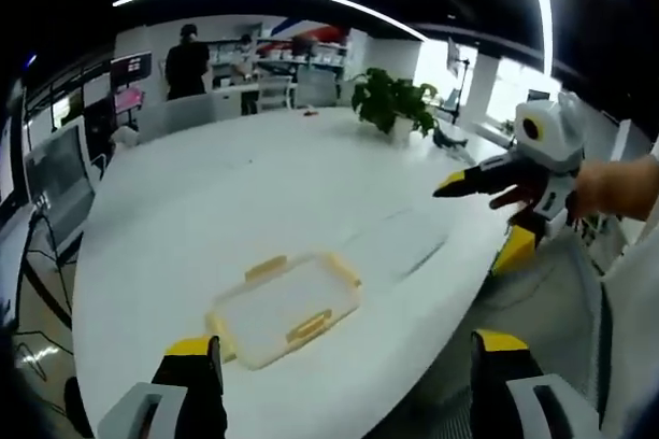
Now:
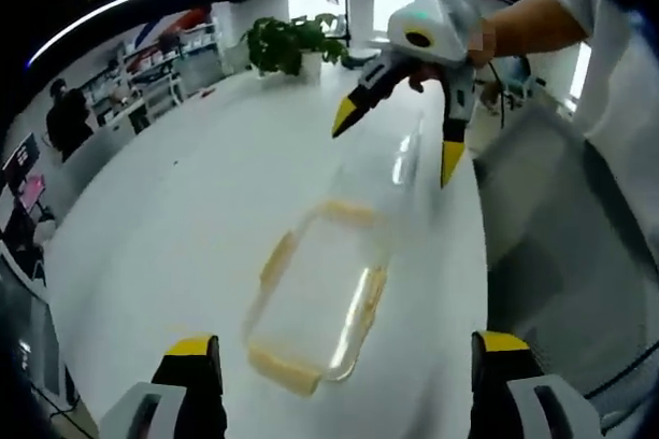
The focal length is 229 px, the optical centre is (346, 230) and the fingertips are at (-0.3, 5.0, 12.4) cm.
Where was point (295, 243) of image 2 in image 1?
[287, 267]
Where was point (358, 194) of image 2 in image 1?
[360, 258]
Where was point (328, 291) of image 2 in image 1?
[284, 310]
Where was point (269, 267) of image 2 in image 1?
[256, 271]
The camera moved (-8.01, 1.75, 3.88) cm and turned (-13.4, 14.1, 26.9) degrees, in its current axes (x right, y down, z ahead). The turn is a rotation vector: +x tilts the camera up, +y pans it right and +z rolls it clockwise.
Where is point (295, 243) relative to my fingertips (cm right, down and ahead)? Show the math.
In image 1: (287, 267)
Lens distortion: small
Corrected for the turn = (287, 267) rotated by (13.4, -14.1, -26.9) degrees = (239, 253)
Disparity in x = 239 − 295 = -56 px
Pixels from centre = 239 − 346 = -107 px
Depth = (focal length × move right − pixels from centre × move ahead) ÷ disparity = (229 × (-8.01) − (-107) × 3.88) ÷ (-56) = (-1834.29 − (-415.16)) ÷ (-56) = -1419.13 ÷ (-56) = 25.3 cm
Right of the camera = (x − centre x) × depth ÷ focal length = (295 − 346) × 25.3 ÷ 229 = -5.6 cm
Down from the camera = (y − centre y) × depth ÷ focal length = (243 − 230) × 25.3 ÷ 229 = 1.4 cm
From the fingertips = (right, down, depth) − fingertips = (-5.6, 1.4, 25.3) − (-0.3, 5.0, 12.4) = (-5.3, -3.6, 12.9) cm
Would closing now pinch that exact spot? no
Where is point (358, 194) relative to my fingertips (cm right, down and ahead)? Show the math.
In image 1: (360, 258)
Lens distortion: small
Corrected for the turn = (360, 258) rotated by (13.4, -14.1, -26.9) degrees = (304, 210)
Disparity in x = 304 − 358 = -54 px
Pixels from centre = 304 − 346 = -42 px
Depth = (focal length × move right − pixels from centre × move ahead) ÷ disparity = (229 × (-8.01) − (-42) × 3.88) ÷ (-54) = (-1834.29 − (-162.96)) ÷ (-54) = -1671.33 ÷ (-54) = 31.0 cm
Right of the camera = (x − centre x) × depth ÷ focal length = (358 − 346) × 31.0 ÷ 229 = 1.6 cm
Down from the camera = (y − centre y) × depth ÷ focal length = (194 − 230) × 31.0 ÷ 229 = -4.9 cm
From the fingertips = (right, down, depth) − fingertips = (1.6, -4.9, 31.0) − (-0.3, 5.0, 12.4) = (1.9, -9.9, 18.6) cm
Would closing now pinch that exact spot? no
